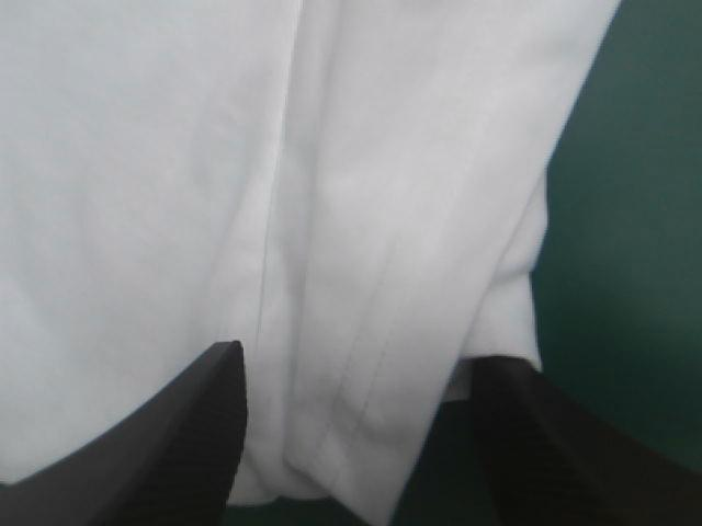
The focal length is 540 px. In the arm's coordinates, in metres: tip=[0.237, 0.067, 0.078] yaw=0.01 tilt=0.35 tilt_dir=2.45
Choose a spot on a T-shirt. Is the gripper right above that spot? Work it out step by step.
T-shirt: at (362, 275)
Where the gripper would land: (355, 379)
Error right in the picture ≈ 0.003 m
Error up in the picture ≈ 0.026 m
Picture right, in the arm's axes = (cos(yaw), sin(yaw)) = (cos(0.01), sin(0.01)) = (1.000, 0.010)
Picture up, in the arm's axes = (-sin(yaw), cos(yaw)) = (-0.010, 1.000)
Move = error right × picture right + error up × picture up = 0.003 × (1.000, 0.010) + 0.026 × (-0.010, 1.000) = (0.003, 0.026) m
Goal = tip + move = (0.237, 0.067) + (0.003, 0.026) = (0.240, 0.093) m
Length of the move = √(0.003² + 0.026²) = 0.026 m
Lined up (within 0.02 m)? 0.026 ≥ 0.02, so no
